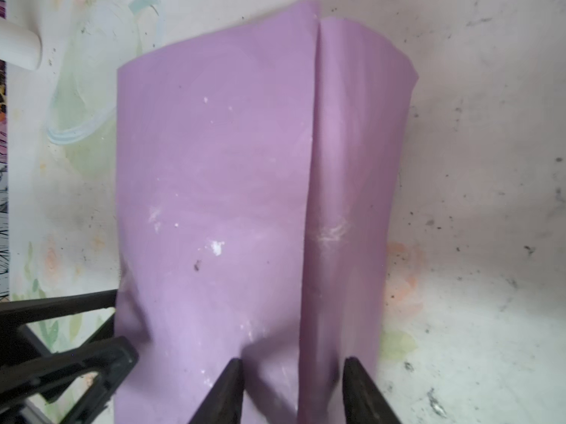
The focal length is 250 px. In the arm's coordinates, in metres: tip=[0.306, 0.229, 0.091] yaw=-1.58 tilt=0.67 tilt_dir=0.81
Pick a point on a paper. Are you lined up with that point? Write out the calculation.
Paper: at (228, 101)
Going straight down, the gripper lands at: (290, 372)
Error right in the image ≈ -0.026 m
Error up in the image ≈ 0.097 m
Image right, in the arm's axes = (cos(yaw), sin(yaw)) = (cos(-1.58), sin(-1.58)) = (-0.009, -1.000)
Image up, in the arm's axes = (-sin(yaw), cos(yaw)) = (1.000, -0.009)
Move = error right × image right + error up × image up = -0.026 × (-0.009, -1.000) + 0.097 × (1.000, -0.009) = (0.097, 0.025) m
Goal = tip + move = (0.306, 0.229) + (0.097, 0.025) = (0.403, 0.254) m
Distance to move = √(0.097² + 0.025²) = 0.100 m
Lined up (within 0.02 m)? 0.100 ≥ 0.02, so no
